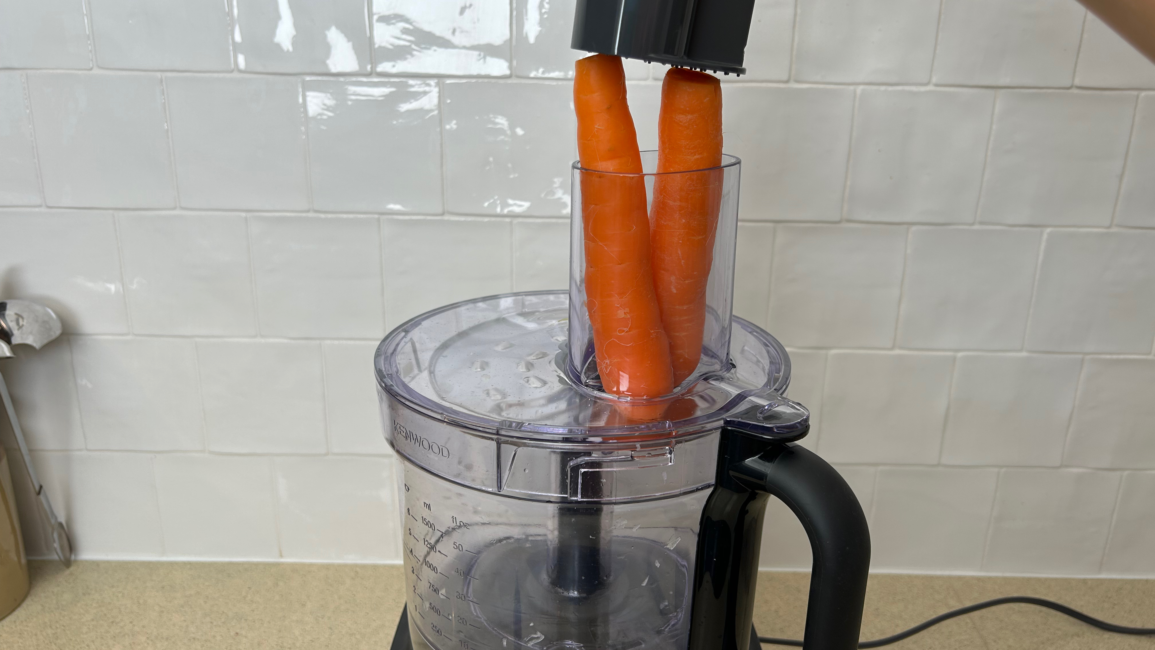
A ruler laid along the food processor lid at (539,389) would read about 0.218 m.
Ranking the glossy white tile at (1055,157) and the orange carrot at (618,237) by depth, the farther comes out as the glossy white tile.
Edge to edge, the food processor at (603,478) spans 0.250 m.
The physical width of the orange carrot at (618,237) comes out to 0.030 m.
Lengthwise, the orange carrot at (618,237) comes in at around 0.162 m.
